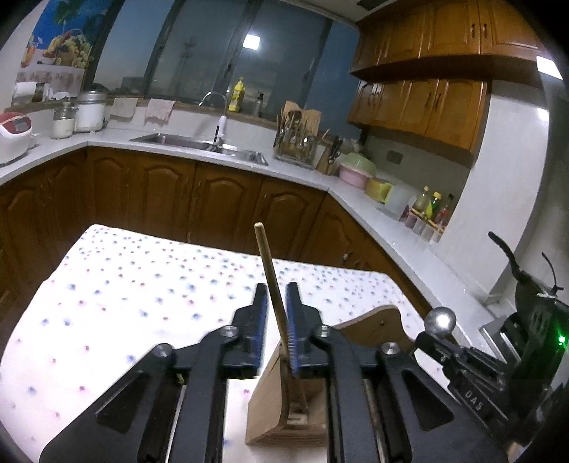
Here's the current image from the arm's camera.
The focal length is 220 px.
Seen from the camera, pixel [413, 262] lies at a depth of 59.3 centimeters.
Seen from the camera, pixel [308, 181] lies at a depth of 115.8 centimeters.
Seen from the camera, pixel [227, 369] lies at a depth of 6.3 centimeters.
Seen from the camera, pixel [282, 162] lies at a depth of 144.6 centimeters.
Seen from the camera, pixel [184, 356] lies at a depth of 6.5 centimeters.
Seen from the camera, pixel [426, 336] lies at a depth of 15.6 centimeters.
